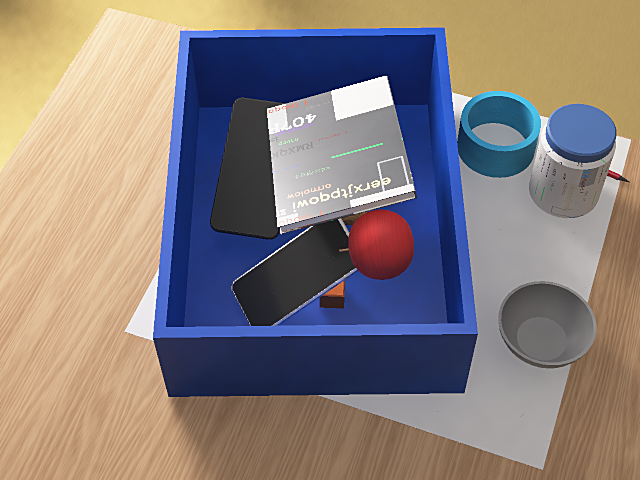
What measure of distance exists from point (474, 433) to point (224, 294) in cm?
30.2

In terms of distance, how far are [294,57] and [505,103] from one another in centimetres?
25.4

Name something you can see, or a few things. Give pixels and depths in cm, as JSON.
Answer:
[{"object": "phone", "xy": [295, 275], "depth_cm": 112.0}]

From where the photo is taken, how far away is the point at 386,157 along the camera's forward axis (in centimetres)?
108.5

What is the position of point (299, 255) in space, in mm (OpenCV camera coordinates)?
(-21, 16, 1123)

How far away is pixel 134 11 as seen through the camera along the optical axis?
2.750 m

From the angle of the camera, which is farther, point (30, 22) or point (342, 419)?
point (30, 22)

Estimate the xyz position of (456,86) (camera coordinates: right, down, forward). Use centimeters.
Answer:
(32.8, -36.8, 259.5)

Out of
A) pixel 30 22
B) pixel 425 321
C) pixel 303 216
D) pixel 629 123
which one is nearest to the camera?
pixel 303 216

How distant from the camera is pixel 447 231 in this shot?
3.704 ft

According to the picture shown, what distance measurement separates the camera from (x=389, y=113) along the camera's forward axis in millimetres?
1136

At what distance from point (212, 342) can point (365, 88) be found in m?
0.348

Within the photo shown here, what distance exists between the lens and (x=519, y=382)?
1.102m

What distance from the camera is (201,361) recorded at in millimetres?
1035

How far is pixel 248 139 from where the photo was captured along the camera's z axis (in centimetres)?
120.2

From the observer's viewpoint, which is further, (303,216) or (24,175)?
(24,175)

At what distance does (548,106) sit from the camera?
2.557 meters

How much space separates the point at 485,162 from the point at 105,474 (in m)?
0.542
